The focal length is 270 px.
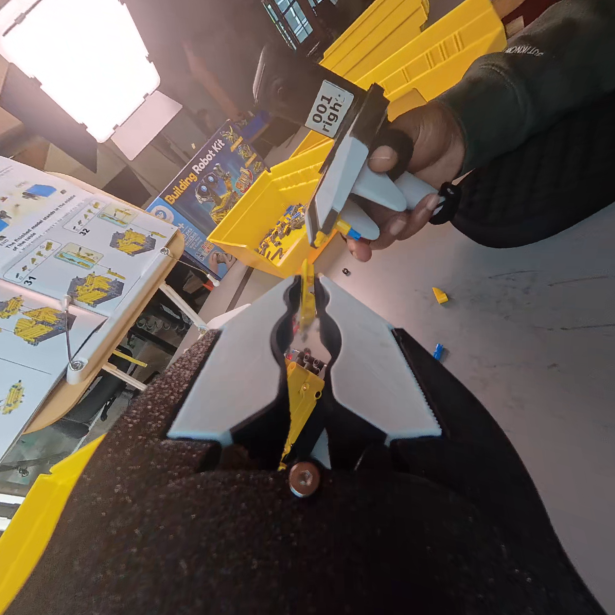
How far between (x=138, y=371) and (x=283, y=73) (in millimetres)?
3000

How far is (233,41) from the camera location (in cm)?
300.6

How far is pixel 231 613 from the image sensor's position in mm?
38

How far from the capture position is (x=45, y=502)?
1.192ft

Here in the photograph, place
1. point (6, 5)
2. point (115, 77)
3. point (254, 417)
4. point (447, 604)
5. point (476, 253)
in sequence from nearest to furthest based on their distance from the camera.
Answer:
point (447, 604) < point (254, 417) < point (476, 253) < point (6, 5) < point (115, 77)

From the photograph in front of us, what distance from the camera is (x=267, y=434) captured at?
0.233ft

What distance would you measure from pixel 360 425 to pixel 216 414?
0.117 feet

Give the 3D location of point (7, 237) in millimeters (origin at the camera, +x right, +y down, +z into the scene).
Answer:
(-378, -89, 352)

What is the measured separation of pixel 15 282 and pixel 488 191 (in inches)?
20.74

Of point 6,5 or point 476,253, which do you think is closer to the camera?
point 476,253

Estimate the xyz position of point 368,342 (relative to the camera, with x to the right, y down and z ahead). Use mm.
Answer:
(20, 12, 91)

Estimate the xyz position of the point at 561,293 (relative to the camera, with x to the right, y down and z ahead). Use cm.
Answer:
(17.6, -1.0, 18.6)

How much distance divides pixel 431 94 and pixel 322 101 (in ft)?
1.244

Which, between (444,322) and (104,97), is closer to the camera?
(444,322)

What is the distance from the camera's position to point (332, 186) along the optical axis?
6.38 inches

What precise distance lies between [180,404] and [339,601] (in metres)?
0.052

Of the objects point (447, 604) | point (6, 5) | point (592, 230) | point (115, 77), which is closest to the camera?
point (447, 604)

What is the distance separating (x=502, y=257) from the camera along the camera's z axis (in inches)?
9.12

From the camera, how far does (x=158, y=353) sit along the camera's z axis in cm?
263.5

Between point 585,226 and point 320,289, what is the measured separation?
0.221 meters

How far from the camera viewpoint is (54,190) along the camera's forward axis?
407mm

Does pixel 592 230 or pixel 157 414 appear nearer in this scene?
pixel 157 414

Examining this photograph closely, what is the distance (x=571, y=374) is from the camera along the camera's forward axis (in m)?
0.159
